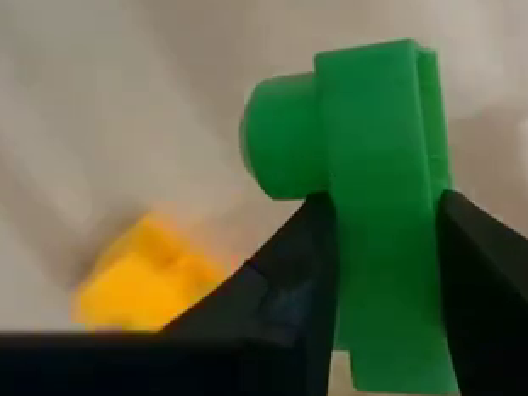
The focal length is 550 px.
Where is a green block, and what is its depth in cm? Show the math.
Pixel: (345, 124)
Edge pixels: (338, 52), (362, 388)
Size in the image = sqrt((362 - 338)^2 + (388 - 52)^2) = 337 px
Actual size ≈ 6.1 cm
Depth = focal length * actual size / size in the image = 550 * 6.1 / 337 = 10.0 cm
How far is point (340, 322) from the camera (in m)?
0.10
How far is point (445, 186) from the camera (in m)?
0.10
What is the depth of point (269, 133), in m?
0.11
